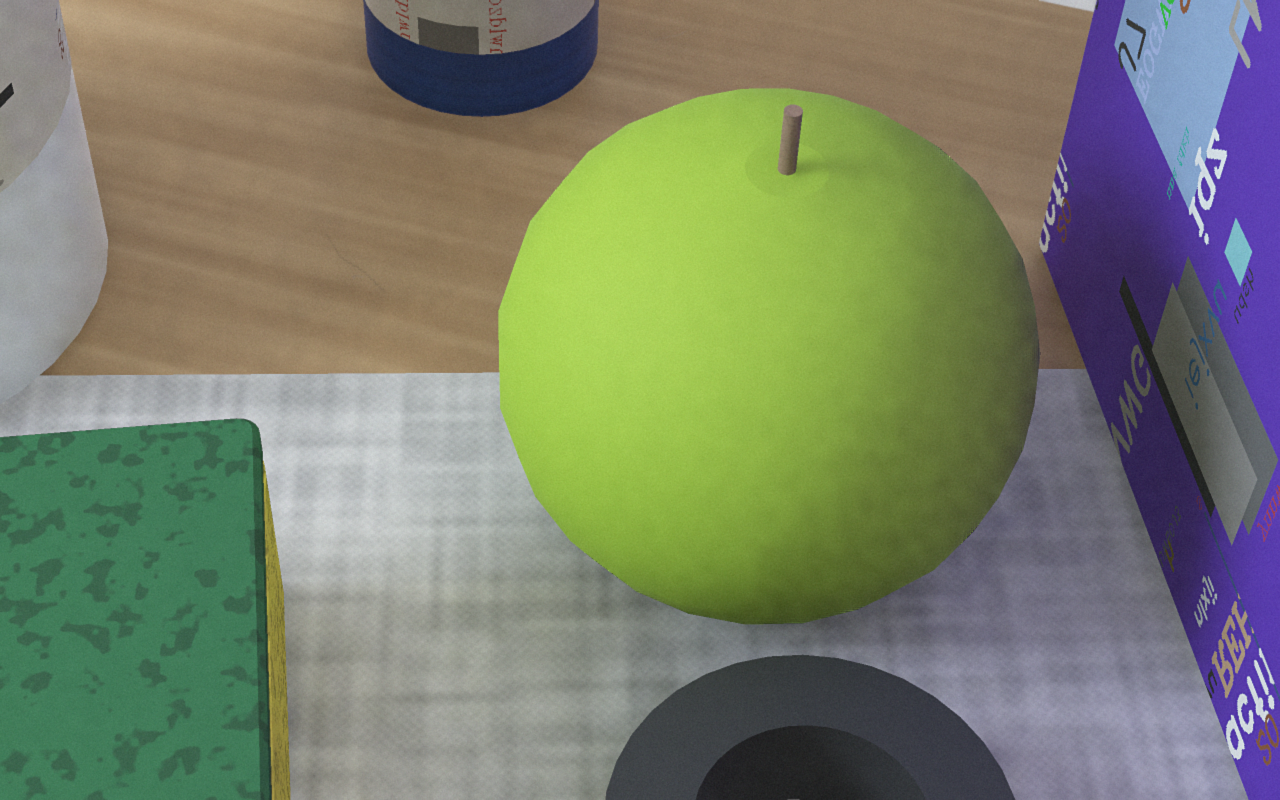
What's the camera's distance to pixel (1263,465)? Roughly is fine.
292 mm.
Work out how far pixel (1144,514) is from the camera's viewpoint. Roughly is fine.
340 mm.
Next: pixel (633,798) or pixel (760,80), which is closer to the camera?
Pixel (633,798).
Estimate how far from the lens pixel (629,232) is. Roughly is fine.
285 mm.
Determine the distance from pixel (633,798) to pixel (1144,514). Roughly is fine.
106 mm.
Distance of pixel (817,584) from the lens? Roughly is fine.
290 mm.
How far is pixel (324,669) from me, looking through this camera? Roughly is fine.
317 mm.
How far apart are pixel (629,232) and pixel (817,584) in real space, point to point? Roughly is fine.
54 mm.
